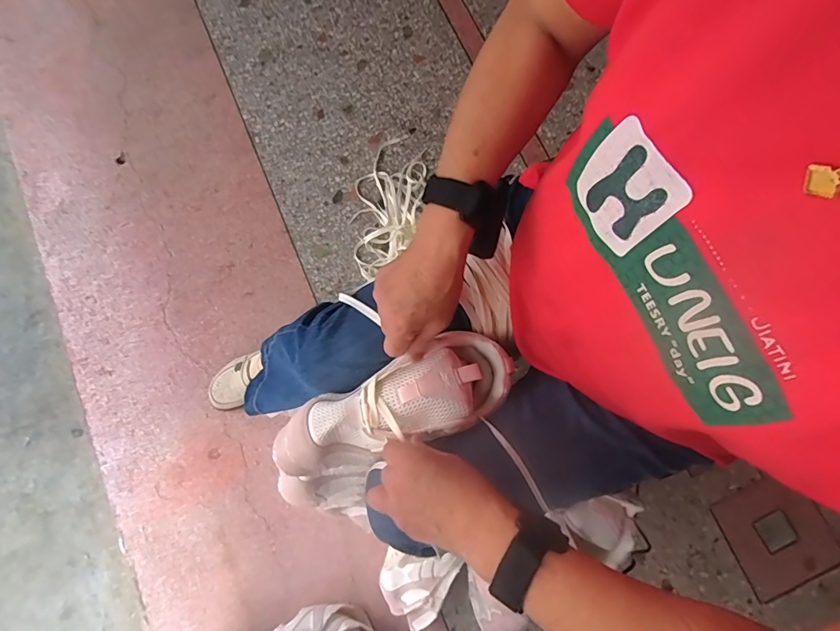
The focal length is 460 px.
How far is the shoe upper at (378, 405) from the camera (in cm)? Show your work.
Opposite edges: (278, 469), (508, 354)
Actual size ≈ 26.2 cm
Size in the image = sqrt((508 - 278)^2 + (469 - 354)^2) = 257 px
Distance = focal length * actual size / size in the image = 460 * 26.2 / 257 = 46.9 cm
